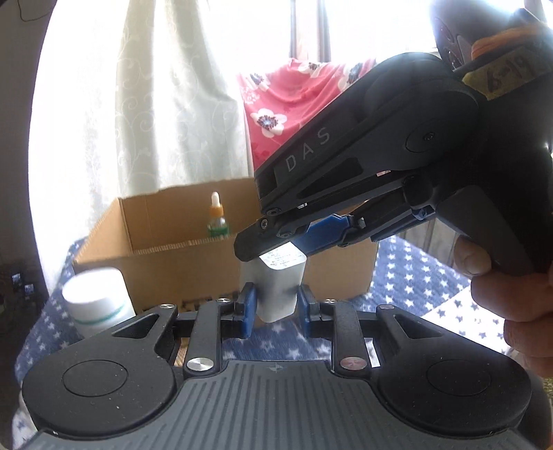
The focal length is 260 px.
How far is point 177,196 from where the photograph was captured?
1.230 feet

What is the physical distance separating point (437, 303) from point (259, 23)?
87.65 inches

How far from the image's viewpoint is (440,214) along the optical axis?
3.65 inches

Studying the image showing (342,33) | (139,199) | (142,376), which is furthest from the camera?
(342,33)

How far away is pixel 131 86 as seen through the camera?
712mm

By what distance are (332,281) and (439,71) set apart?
0.240 m

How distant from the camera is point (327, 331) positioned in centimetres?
9.7

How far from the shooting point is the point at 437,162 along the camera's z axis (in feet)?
0.277

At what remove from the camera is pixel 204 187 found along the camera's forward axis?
387 mm

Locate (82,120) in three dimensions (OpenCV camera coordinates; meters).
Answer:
(-0.437, -0.240, 0.420)

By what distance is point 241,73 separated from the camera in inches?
59.43

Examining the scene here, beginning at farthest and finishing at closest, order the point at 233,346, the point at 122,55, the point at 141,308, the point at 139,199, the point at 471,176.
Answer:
the point at 122,55 → the point at 139,199 → the point at 233,346 → the point at 141,308 → the point at 471,176

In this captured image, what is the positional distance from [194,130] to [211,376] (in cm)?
113.4

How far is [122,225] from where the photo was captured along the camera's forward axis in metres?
0.325

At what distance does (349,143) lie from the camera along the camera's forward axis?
0.228ft

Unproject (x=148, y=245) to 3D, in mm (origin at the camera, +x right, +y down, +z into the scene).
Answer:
(-205, 27, 375)

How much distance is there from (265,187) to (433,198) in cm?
6.9

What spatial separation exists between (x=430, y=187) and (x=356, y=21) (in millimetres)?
1827

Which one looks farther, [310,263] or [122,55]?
[122,55]

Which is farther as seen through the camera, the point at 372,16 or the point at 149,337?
the point at 372,16

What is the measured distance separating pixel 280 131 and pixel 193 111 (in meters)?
0.570

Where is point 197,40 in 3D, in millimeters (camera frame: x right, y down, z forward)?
(-358, -835, 895)

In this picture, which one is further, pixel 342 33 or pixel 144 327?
pixel 342 33
